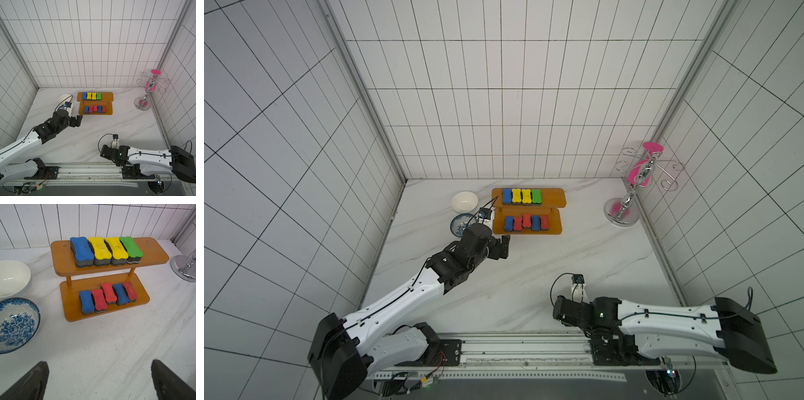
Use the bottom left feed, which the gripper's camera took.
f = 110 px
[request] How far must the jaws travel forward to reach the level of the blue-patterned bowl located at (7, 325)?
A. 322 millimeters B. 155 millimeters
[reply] B. 155 millimeters
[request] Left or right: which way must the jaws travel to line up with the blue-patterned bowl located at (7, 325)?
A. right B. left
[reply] B. left
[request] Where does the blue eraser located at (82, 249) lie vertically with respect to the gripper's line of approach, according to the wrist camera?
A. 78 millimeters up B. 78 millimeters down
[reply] A. 78 millimeters up
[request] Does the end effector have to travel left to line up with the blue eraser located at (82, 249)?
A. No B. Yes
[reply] B. Yes
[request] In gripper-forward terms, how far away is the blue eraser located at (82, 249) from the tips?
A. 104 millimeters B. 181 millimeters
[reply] B. 181 millimeters
